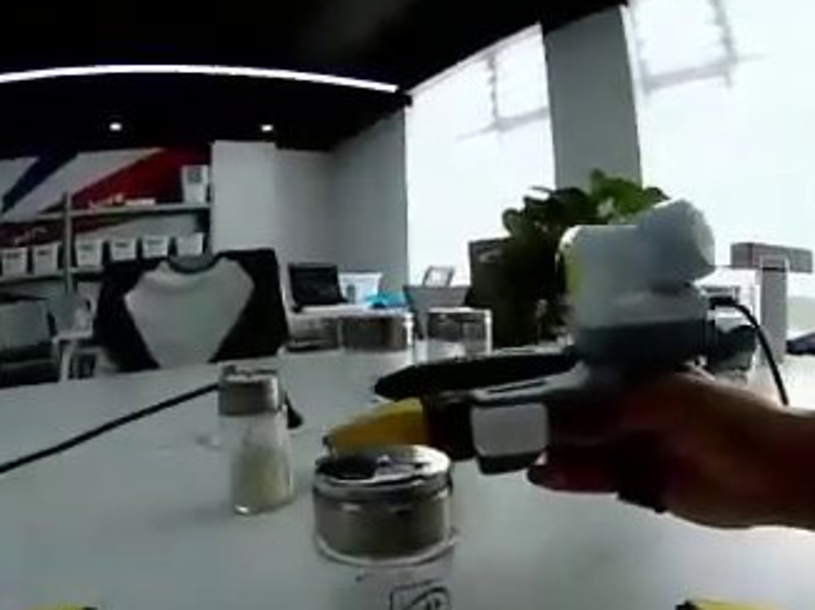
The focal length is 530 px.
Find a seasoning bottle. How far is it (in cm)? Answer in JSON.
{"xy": [251, 391], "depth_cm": 32.1}
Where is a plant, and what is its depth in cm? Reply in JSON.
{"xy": [528, 273], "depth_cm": 100.8}
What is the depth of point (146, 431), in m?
0.53
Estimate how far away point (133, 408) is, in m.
0.65
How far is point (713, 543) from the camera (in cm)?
25.3
